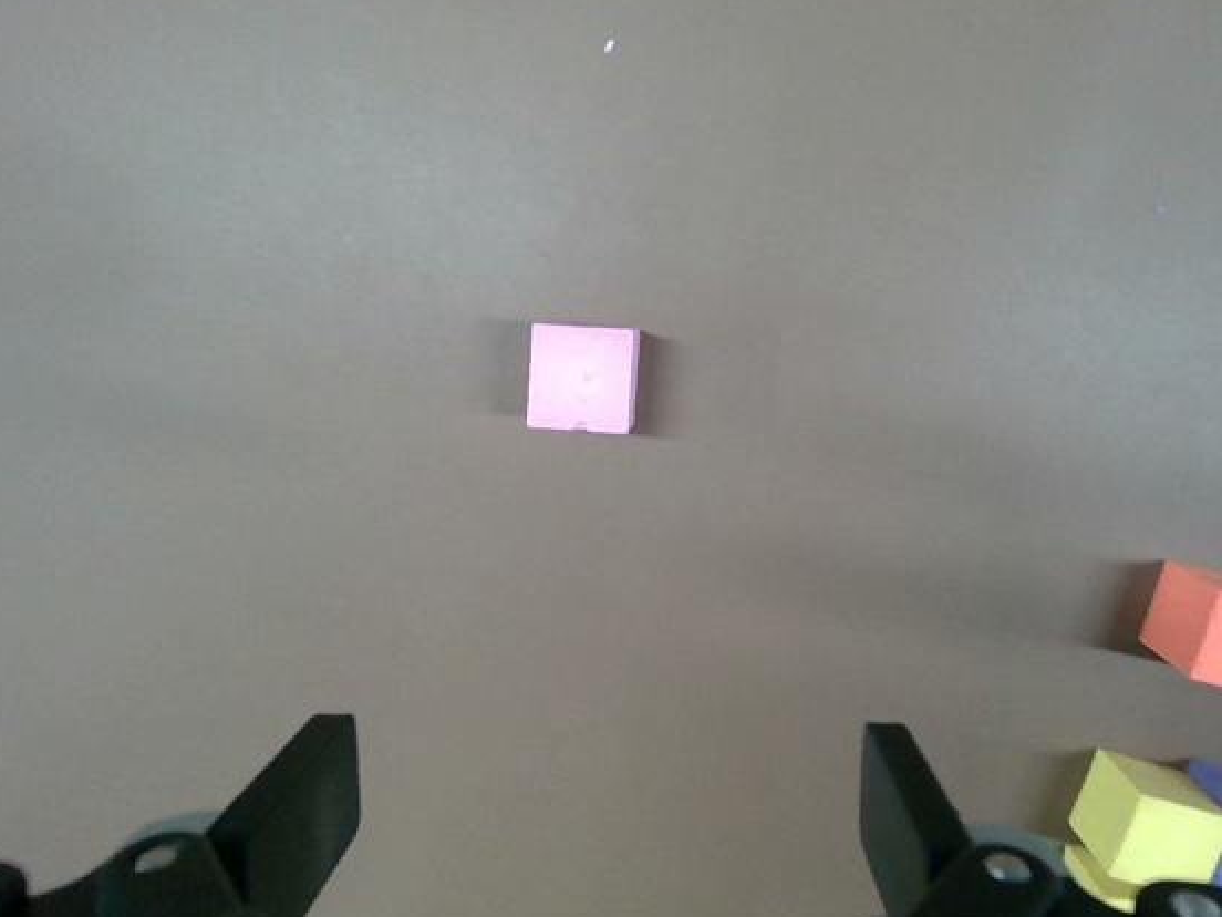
To grasp the pink block @ (581,366), what opening width is needed? Answer: Just about 2.5 in.
Distance of the pink block @ (581,366) from the lens? Answer: 19.9 in from the camera.
